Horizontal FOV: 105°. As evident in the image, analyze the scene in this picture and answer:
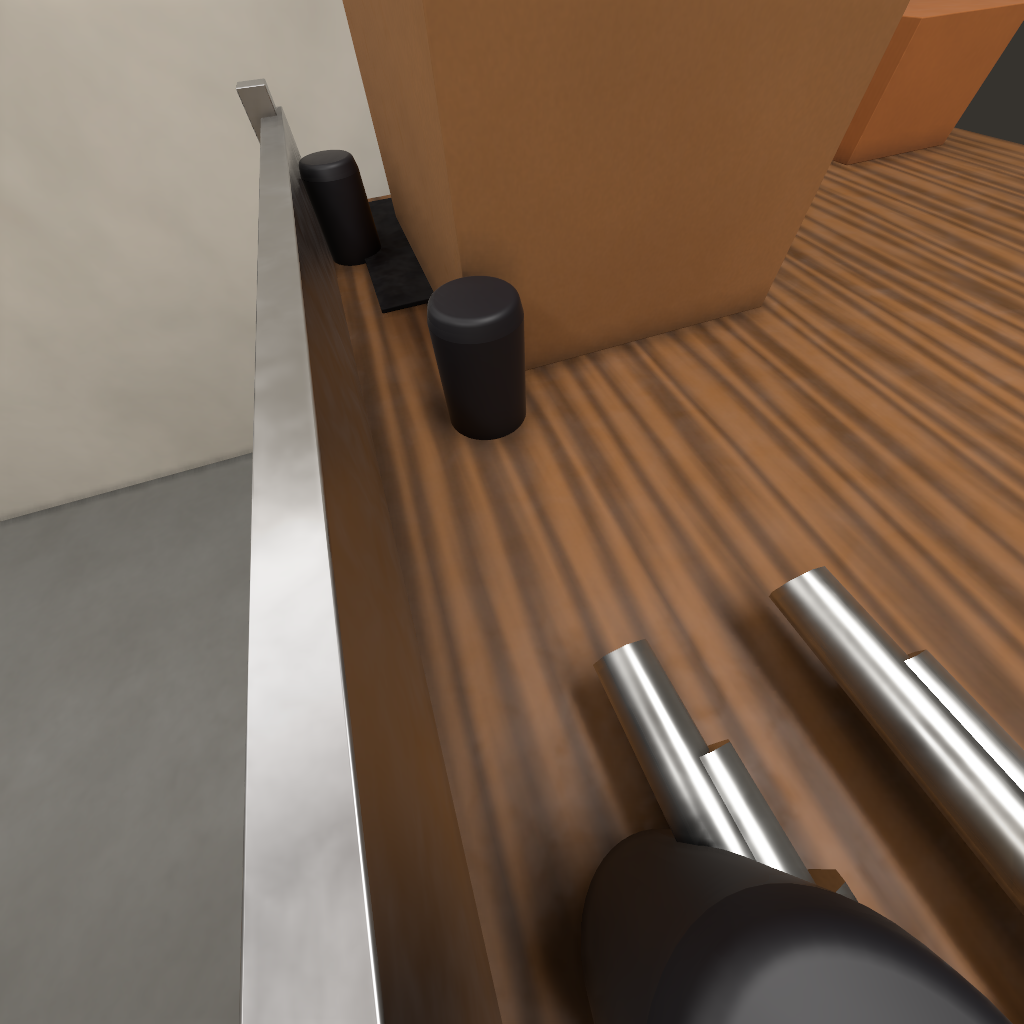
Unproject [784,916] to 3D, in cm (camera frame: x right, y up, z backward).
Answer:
(8.4, -12.5, -12.0)

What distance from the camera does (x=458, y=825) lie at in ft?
0.898

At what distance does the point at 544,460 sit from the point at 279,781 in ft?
1.230

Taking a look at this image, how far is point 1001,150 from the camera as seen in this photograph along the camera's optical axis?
937 millimetres

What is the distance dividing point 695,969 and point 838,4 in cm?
68.9

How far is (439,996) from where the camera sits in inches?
5.92

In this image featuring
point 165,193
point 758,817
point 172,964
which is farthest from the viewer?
point 165,193

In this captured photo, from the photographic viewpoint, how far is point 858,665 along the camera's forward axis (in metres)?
0.251

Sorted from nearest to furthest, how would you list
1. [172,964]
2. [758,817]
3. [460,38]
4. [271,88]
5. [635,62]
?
1. [758,817]
2. [460,38]
3. [635,62]
4. [172,964]
5. [271,88]

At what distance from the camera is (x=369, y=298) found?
688mm

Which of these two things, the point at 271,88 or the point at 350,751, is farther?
the point at 271,88

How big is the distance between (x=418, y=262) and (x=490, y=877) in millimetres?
878

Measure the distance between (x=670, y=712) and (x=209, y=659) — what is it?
1442 mm

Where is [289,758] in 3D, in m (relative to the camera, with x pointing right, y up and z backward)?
(-0.083, -0.092, -0.145)

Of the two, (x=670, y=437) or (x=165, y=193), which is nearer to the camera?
(x=670, y=437)

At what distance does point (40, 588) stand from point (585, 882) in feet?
6.646

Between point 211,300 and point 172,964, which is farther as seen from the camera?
point 211,300

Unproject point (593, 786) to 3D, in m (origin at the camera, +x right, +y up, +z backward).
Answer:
(0.059, -0.199, -0.282)

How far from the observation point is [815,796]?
27.3cm

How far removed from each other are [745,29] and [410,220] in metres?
0.507

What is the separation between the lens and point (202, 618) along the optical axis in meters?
1.269

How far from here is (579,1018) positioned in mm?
223

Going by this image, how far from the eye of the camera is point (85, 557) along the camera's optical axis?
1.423m
